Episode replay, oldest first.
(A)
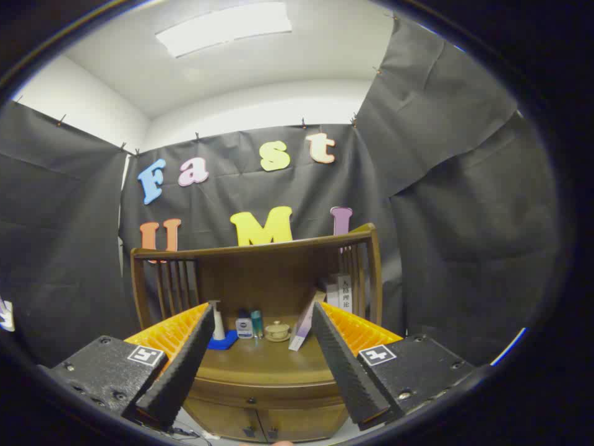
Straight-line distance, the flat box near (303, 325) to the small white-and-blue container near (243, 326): 0.252 meters.
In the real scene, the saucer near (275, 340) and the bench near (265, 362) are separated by 0.138 meters, point to point.
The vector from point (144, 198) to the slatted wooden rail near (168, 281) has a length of 0.972 meters.
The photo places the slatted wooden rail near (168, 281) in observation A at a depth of 0.492 meters.
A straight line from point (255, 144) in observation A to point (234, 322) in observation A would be 1.211 meters long.
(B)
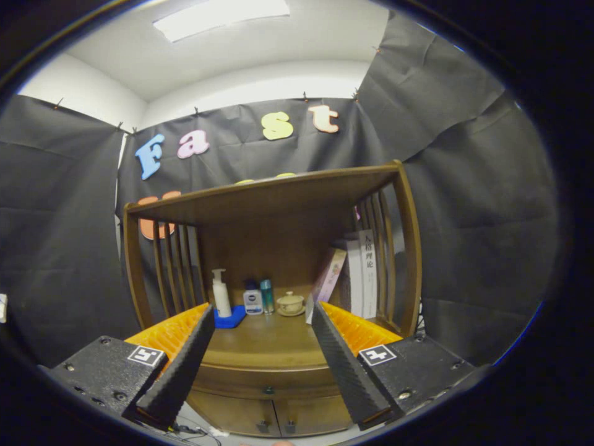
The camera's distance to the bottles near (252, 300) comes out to 0.583 meters.
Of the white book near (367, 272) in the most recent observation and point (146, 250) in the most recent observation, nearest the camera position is the white book near (367, 272) in the most recent observation.
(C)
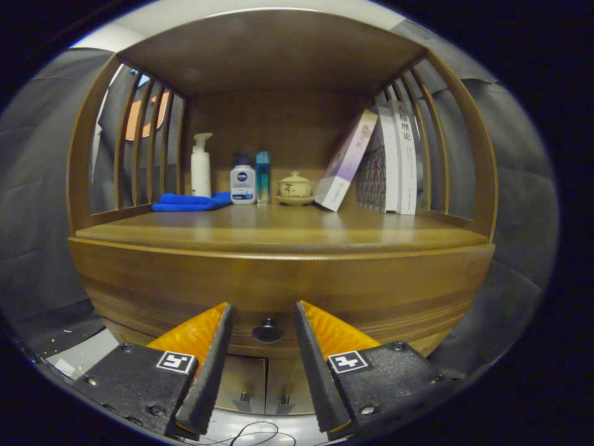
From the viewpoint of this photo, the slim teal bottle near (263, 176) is 0.451 meters away.
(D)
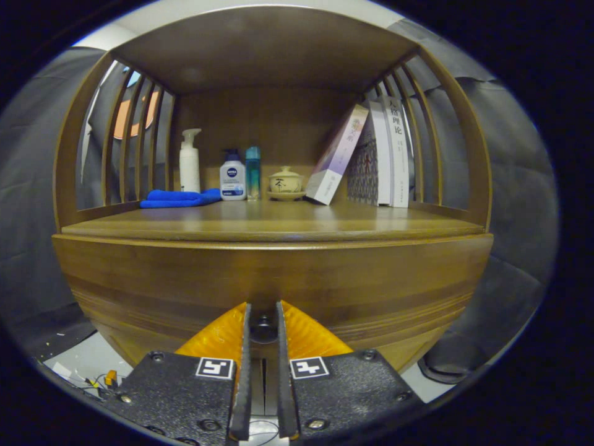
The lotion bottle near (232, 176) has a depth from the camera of 0.429 meters.
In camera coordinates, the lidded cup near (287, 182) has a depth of 0.405 meters.
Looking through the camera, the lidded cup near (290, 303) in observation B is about 0.536 meters away.
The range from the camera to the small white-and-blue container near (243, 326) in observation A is 0.610 meters.
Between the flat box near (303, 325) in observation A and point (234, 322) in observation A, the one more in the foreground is the flat box near (303, 325) in observation A.
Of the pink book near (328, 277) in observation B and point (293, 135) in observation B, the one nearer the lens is the pink book near (328, 277) in observation B.
